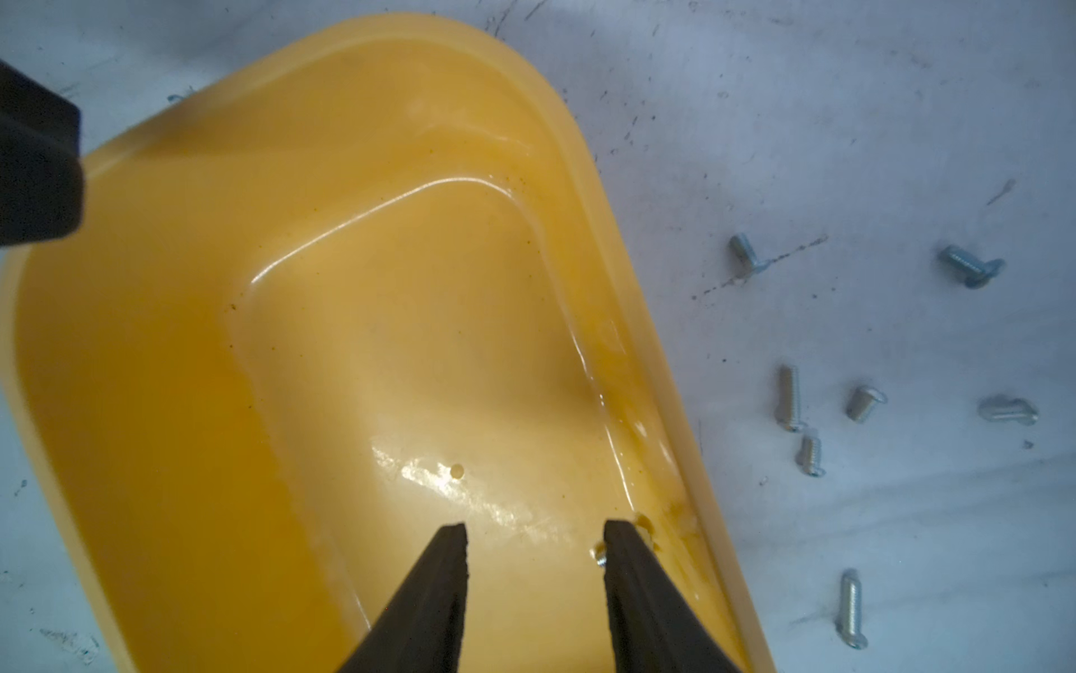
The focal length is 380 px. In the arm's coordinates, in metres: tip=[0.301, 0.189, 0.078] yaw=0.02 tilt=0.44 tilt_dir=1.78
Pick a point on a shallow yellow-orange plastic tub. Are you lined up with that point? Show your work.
Shallow yellow-orange plastic tub: pixel (330, 346)
Going straight down, the gripper lands at: (546, 455)
Offset right in the picture ~ -0.093 m
Offset up in the picture ~ 0.041 m
Picture right, in the arm's axes = (cos(yaw), sin(yaw)) = (cos(0.02), sin(0.02)) = (1.000, 0.020)
Picture up, in the arm's axes = (-sin(yaw), cos(yaw)) = (-0.020, 1.000)
Move = offset right * picture right + offset up * picture up = -0.093 * (1.000, 0.020) + 0.041 * (-0.020, 1.000) = (-0.094, 0.039) m
New position = tip + move = (0.301, 0.189) + (-0.094, 0.039) = (0.207, 0.228) m
Length of the move = sqrt((-0.094)**2 + 0.039**2) = 0.102 m
Lined up (within 0.02 m)? 0.102 >= 0.02, so no
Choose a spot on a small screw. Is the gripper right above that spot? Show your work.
Small screw: pixel (977, 272)
Going straight down, the gripper lands at: (546, 455)
Offset right in the picture ~ 0.156 m
Offset up in the picture ~ 0.071 m
Picture right, in the arm's axes = (cos(yaw), sin(yaw)) = (cos(0.02), sin(0.02)) = (1.000, 0.020)
Picture up, in the arm's axes = (-sin(yaw), cos(yaw)) = (-0.020, 1.000)
Move = offset right * picture right + offset up * picture up = 0.156 * (1.000, 0.020) + 0.071 * (-0.020, 1.000) = (0.155, 0.074) m
New position = tip + move = (0.301, 0.189) + (0.155, 0.074) = (0.456, 0.263) m
Length of the move = sqrt(0.155**2 + 0.074**2) = 0.172 m
Lined up (within 0.02 m)? 0.172 >= 0.02, so no
